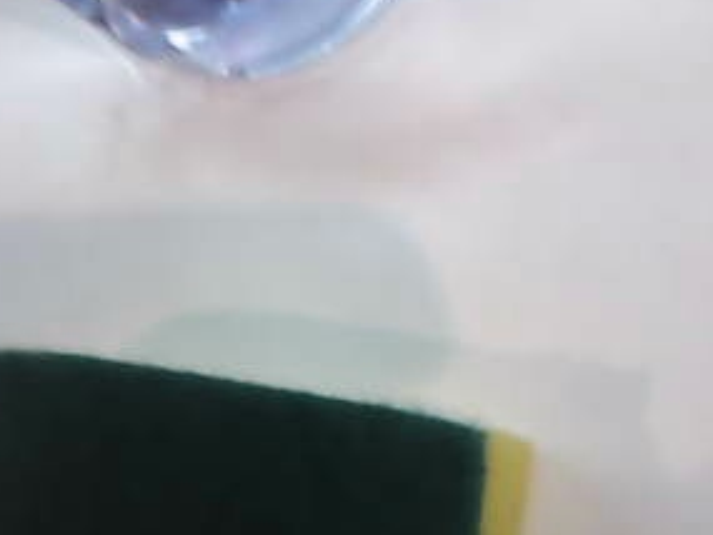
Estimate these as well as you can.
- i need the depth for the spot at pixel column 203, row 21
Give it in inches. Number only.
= 6.5
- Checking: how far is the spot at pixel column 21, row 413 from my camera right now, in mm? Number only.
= 146
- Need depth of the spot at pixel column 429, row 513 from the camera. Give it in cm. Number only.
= 13.0
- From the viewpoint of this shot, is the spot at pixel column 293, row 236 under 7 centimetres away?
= nope
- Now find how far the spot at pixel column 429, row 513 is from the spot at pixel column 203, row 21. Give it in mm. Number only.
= 79
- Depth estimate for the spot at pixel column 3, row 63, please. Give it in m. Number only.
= 0.192
